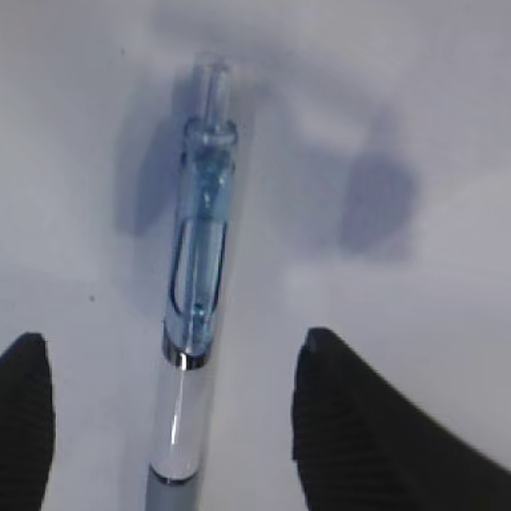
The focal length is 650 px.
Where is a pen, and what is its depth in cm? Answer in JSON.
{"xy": [208, 159], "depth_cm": 13.1}
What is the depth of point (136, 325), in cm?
15.3
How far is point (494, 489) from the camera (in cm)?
7.1
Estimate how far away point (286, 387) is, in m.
0.154
